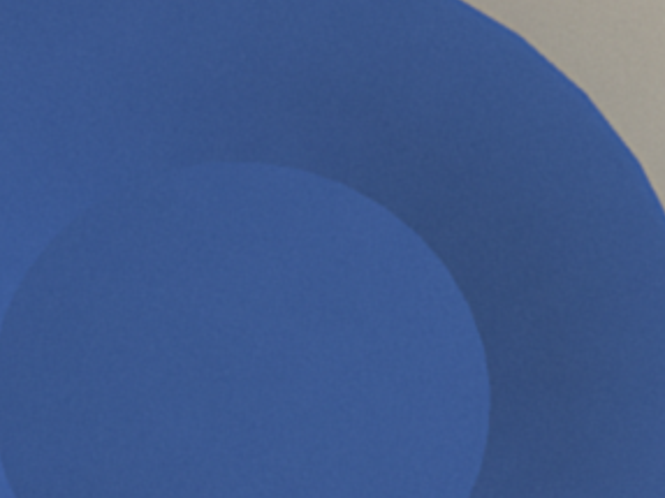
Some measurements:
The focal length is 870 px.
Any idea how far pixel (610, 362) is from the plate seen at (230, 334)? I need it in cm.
8.1 cm
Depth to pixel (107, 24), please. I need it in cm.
16.7 cm
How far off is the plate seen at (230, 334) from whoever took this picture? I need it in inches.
7.5 in
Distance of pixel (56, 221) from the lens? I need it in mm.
184 mm
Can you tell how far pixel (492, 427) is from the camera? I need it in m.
0.195 m
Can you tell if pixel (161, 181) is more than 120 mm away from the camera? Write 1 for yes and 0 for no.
1
